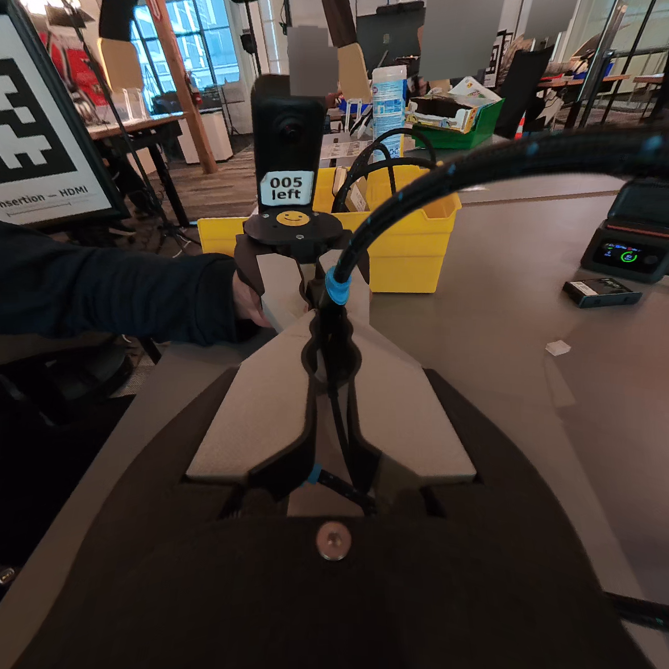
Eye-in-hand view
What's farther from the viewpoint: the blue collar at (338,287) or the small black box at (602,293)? The small black box
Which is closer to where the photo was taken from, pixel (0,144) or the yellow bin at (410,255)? The yellow bin at (410,255)
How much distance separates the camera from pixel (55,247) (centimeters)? 34 cm
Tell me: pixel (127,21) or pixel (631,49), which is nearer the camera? Pixel (127,21)
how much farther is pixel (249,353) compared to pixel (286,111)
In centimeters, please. 13 cm
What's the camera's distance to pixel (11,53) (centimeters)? 44 cm
